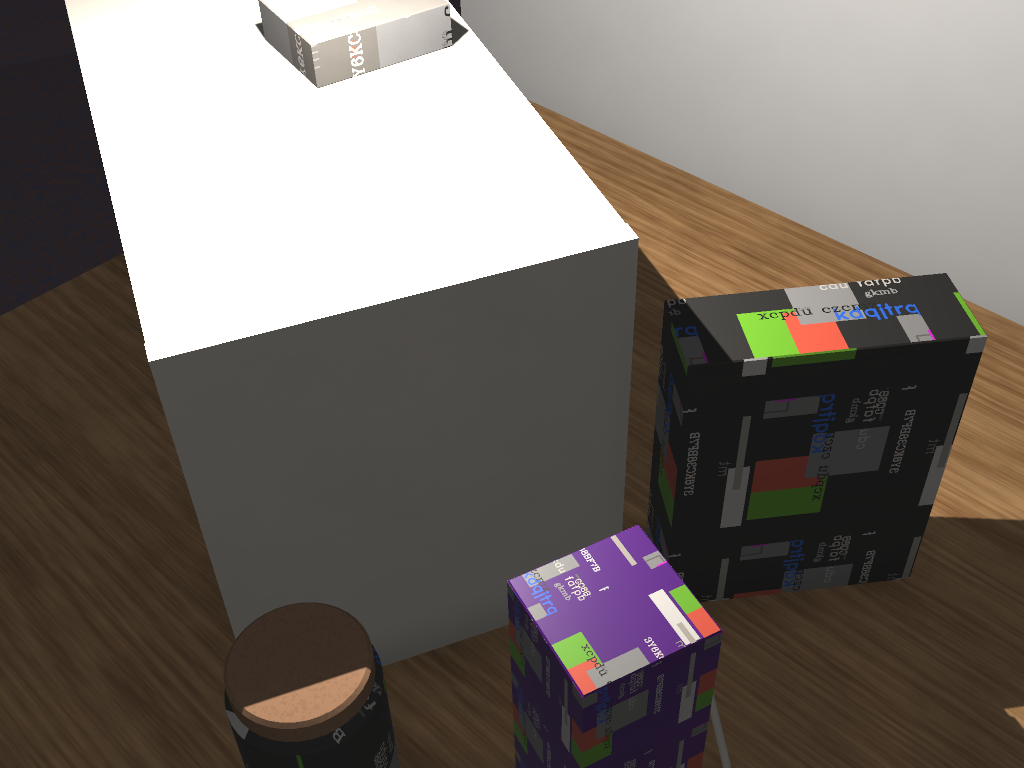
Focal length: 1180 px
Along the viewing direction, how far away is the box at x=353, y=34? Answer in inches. The distance between the lens and the box at x=353, y=34 is 27.2 in.
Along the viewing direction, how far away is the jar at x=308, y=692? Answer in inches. The distance between the lens and the jar at x=308, y=692 is 21.6 in.
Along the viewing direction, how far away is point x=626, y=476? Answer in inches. The distance between the lens and point x=626, y=476 is 33.1 in.
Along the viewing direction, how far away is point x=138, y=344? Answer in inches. The distance between the lens and point x=138, y=344 is 37.9 in.
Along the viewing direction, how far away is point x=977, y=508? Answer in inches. The distance between the lens and point x=977, y=508 is 31.9 in.
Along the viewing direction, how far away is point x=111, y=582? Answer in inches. The distance between the lens and point x=111, y=582 is 30.8 in.
